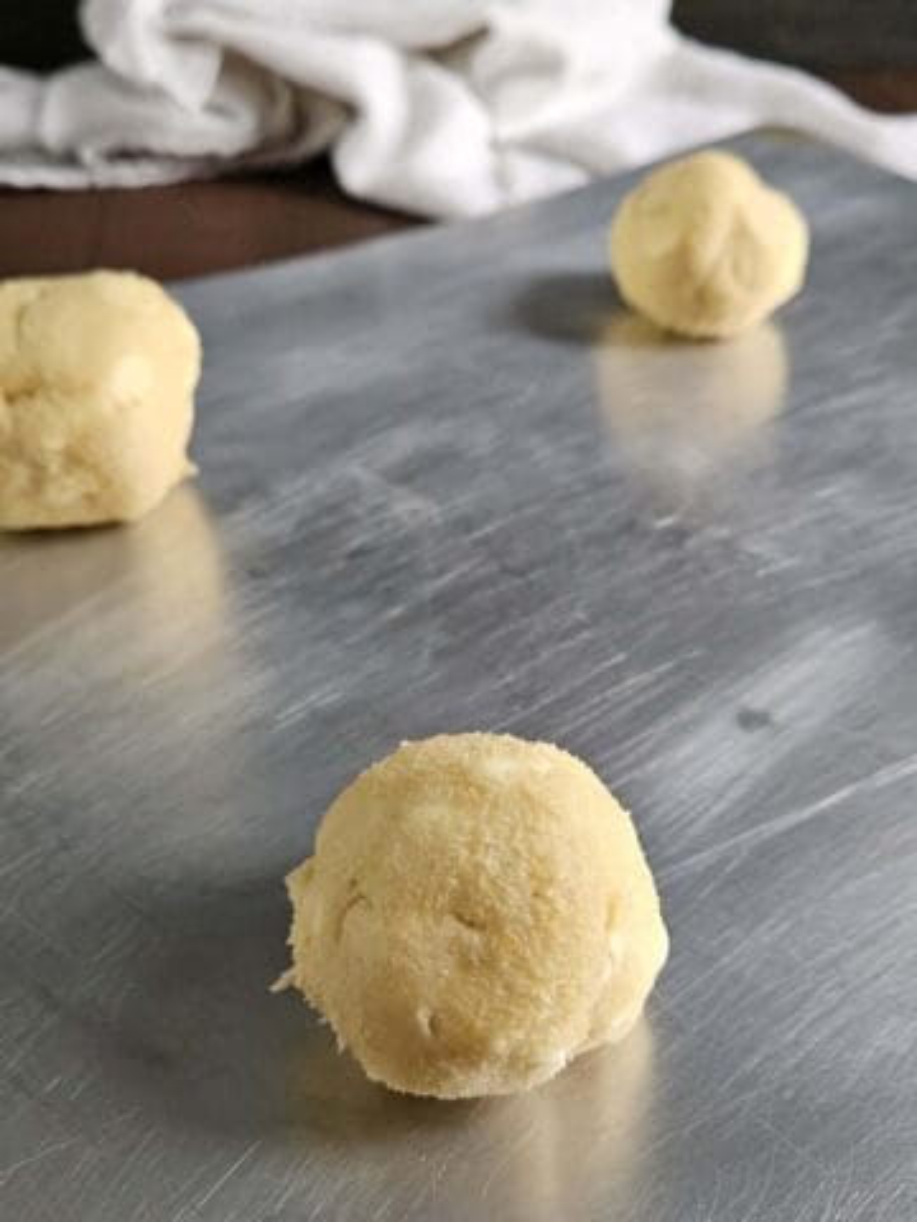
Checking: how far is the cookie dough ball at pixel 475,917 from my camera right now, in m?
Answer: Approx. 0.292 meters.
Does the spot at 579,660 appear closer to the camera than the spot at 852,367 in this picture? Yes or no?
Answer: Yes.
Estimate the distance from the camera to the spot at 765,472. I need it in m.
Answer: Approx. 0.385 meters.
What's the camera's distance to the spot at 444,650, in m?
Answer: Approx. 0.355 meters.
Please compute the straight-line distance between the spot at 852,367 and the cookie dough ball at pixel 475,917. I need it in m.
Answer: Approx. 0.143 meters.
